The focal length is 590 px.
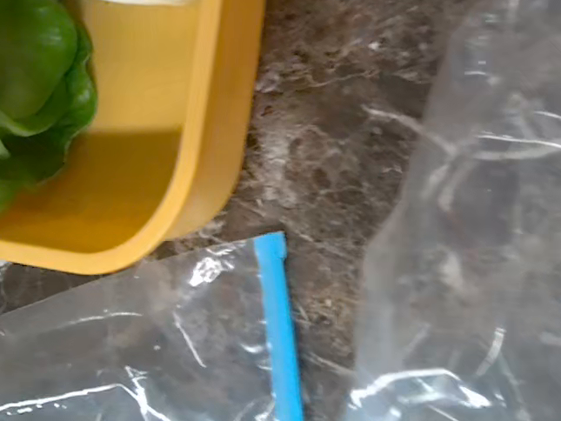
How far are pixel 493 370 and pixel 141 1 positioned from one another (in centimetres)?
21.2

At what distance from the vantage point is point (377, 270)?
261 mm

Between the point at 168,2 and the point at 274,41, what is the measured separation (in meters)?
0.054

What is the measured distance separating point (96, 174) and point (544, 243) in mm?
223

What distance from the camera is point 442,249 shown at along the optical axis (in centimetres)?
24.9

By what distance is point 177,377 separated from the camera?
0.991 ft

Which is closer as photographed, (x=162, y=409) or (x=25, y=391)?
(x=162, y=409)

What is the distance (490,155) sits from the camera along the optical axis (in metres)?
0.241

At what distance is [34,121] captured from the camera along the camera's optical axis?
30.4cm

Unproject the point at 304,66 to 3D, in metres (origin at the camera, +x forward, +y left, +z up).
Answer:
(0.275, -0.012, 0.065)

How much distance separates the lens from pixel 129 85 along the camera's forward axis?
31.2 cm

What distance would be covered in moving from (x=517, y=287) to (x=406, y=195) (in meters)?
0.057

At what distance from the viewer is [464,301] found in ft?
0.806

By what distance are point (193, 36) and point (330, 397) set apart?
0.177 m

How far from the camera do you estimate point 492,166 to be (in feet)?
0.790

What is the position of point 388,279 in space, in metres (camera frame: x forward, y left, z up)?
(0.259, -0.048, -0.027)

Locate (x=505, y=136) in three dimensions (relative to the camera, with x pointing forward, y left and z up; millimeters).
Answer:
(238, -94, 29)

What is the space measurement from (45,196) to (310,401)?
0.168 m

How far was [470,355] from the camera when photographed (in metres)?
0.245
